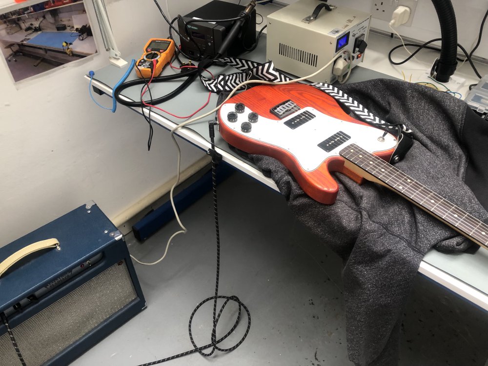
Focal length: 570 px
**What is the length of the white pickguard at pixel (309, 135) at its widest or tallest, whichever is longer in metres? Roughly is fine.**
0.4

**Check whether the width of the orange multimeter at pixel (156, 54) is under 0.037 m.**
No

